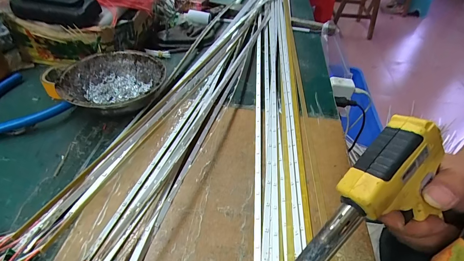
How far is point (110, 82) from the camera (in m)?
0.320
